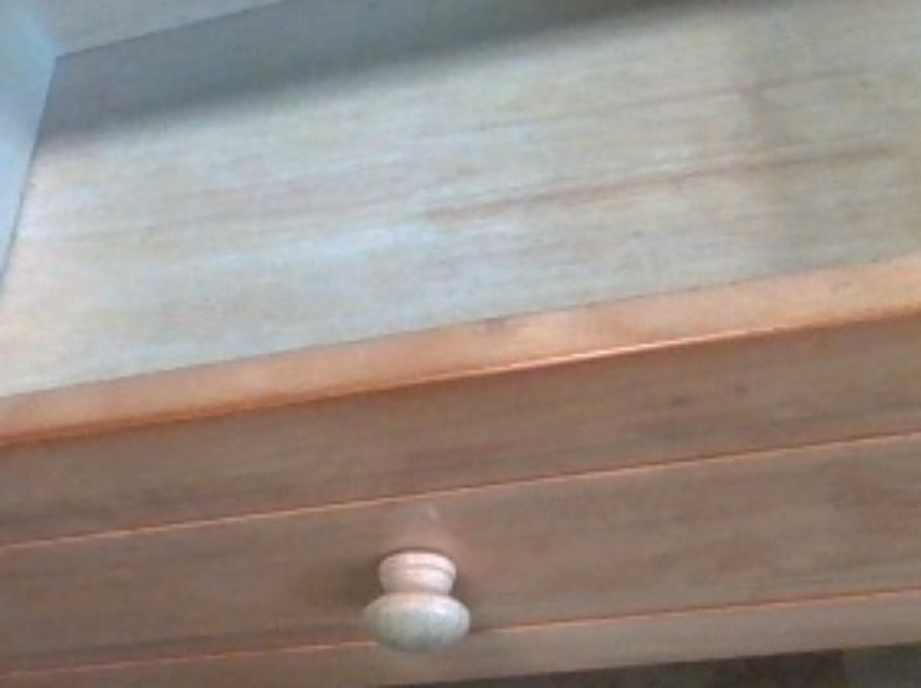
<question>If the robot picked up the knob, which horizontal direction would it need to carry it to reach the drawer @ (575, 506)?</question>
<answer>Right</answer>
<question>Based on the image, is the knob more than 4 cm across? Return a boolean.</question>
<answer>False</answer>
